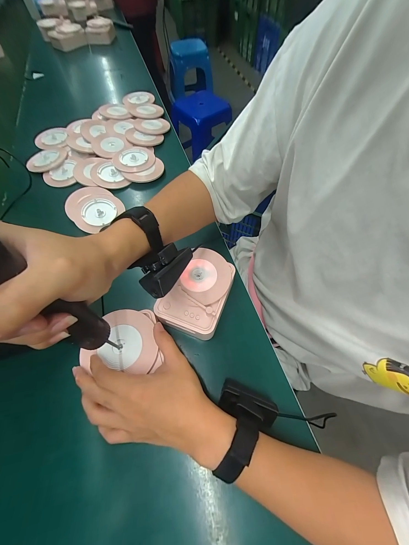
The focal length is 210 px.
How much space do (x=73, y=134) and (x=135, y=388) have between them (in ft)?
2.192

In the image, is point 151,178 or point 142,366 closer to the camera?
point 142,366

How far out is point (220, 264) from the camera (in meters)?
0.357

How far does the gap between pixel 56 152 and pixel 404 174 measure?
2.293 ft

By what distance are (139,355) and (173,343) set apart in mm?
48

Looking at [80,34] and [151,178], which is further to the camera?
[80,34]

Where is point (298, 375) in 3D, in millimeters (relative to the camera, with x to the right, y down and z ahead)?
(194, 213, 444)

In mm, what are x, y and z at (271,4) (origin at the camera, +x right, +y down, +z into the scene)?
(555, -2215, 1772)

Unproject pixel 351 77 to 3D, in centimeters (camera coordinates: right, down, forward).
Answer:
(10.9, -14.5, 15.9)

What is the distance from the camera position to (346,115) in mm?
171

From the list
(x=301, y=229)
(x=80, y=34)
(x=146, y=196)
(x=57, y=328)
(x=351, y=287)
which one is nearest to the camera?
(x=57, y=328)

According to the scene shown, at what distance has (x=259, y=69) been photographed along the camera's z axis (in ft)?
6.778

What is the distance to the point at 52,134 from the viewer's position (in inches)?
23.07

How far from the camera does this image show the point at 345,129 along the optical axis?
6.87 inches

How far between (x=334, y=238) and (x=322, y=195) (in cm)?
4.5

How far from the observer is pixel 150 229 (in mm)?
233

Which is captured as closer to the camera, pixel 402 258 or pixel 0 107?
pixel 402 258

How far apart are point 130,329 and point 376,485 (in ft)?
1.065

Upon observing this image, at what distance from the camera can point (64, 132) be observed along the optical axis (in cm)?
59.4

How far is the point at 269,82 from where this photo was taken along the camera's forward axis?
0.707ft

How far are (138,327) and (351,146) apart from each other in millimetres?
310

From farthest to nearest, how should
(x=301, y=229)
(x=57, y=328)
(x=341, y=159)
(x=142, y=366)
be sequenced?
(x=142, y=366) → (x=301, y=229) → (x=341, y=159) → (x=57, y=328)

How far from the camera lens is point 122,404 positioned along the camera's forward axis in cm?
23.4
